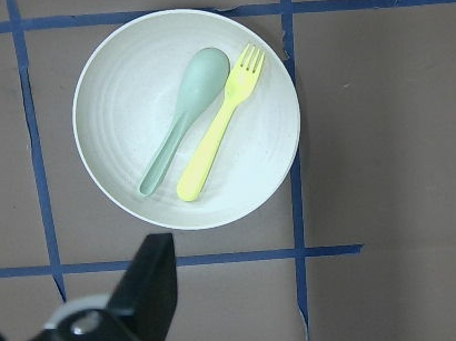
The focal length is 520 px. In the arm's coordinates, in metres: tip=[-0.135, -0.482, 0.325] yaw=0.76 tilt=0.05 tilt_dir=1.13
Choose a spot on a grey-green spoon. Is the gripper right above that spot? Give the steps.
Grey-green spoon: pixel (206, 76)
Where the gripper would land: (297, 98)
Gap right in the image ~ -0.081 m
Gap up in the image ~ 0.021 m
Image right, in the arm's axes = (cos(yaw), sin(yaw)) = (cos(0.76), sin(0.76)) = (0.725, 0.689)
Image up, in the arm's axes = (-sin(yaw), cos(yaw)) = (-0.689, 0.725)
Move = gap right * image right + gap up * image up = -0.081 * (0.725, 0.689) + 0.021 * (-0.689, 0.725) = (-0.073, -0.041) m
Goal = tip + move = (-0.135, -0.482) + (-0.073, -0.041) = (-0.208, -0.523) m
Distance to move = sqrt((-0.073)**2 + (-0.041)**2) = 0.084 m
Lined up (within 0.02 m)? 0.084 >= 0.02, so no
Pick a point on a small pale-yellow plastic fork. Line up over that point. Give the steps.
Small pale-yellow plastic fork: pixel (245, 73)
Where the gripper would land: (297, 98)
Gap right in the image ~ -0.047 m
Gap up in the image ~ 0.022 m
Image right, in the arm's axes = (cos(yaw), sin(yaw)) = (cos(0.76), sin(0.76)) = (0.725, 0.689)
Image up, in the arm's axes = (-sin(yaw), cos(yaw)) = (-0.689, 0.725)
Move = gap right * image right + gap up * image up = -0.047 * (0.725, 0.689) + 0.022 * (-0.689, 0.725) = (-0.049, -0.016) m
Goal = tip + move = (-0.135, -0.482) + (-0.049, -0.016) = (-0.184, -0.498) m
Distance to move = sqrt((-0.049)**2 + (-0.016)**2) = 0.052 m
Already lined up (within 0.02 m)? 0.052 >= 0.02, so no
